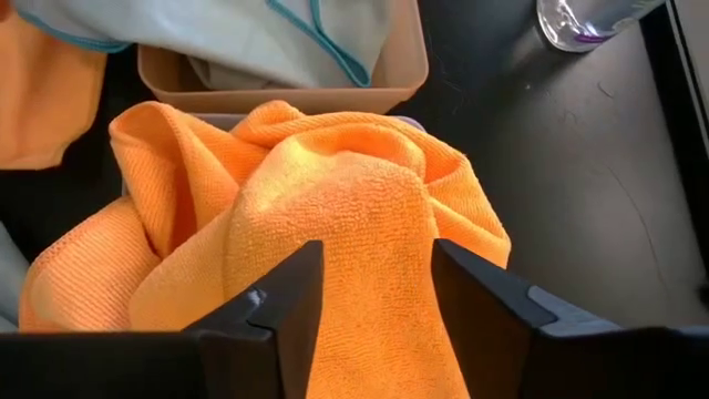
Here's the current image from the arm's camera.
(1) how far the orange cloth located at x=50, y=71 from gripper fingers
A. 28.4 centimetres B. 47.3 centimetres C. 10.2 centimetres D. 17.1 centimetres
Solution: A
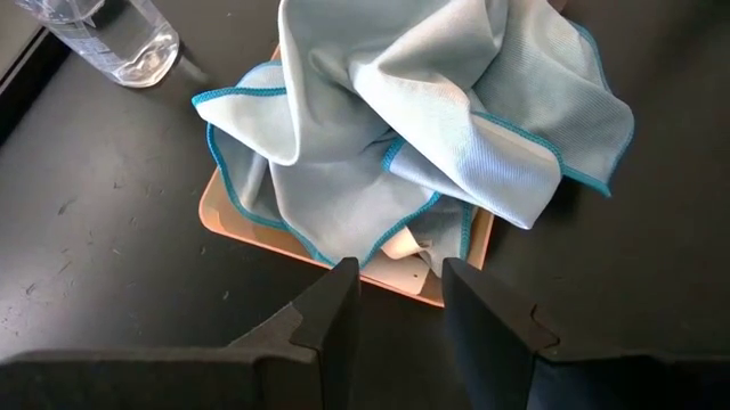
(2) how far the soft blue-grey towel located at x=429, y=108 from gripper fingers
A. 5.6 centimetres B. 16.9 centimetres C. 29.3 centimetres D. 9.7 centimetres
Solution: D
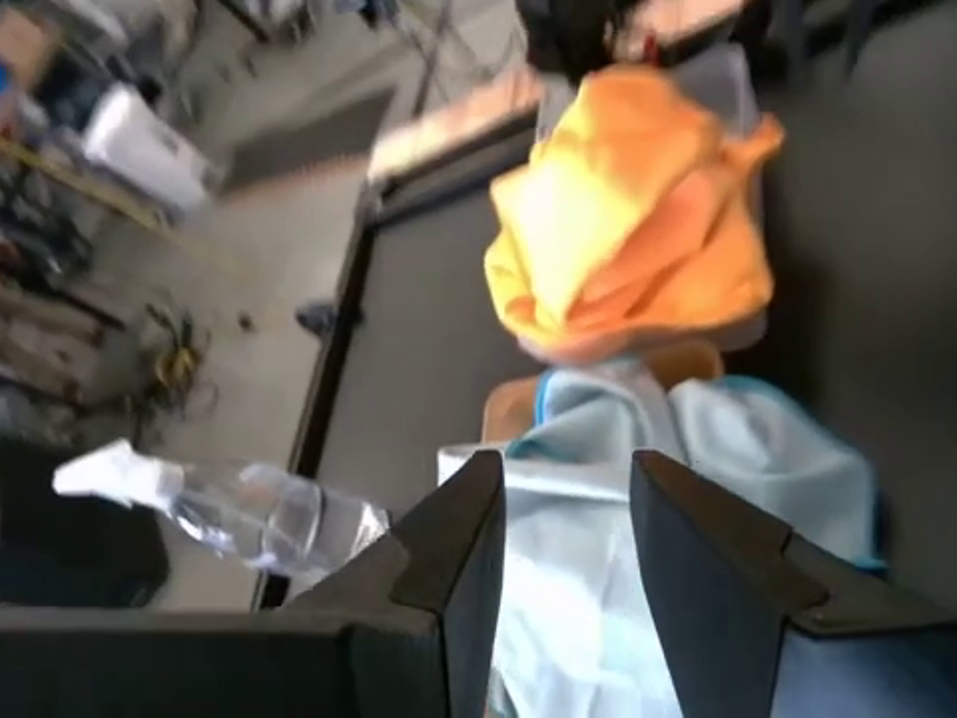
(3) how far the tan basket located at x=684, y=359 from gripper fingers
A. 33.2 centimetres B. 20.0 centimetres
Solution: A
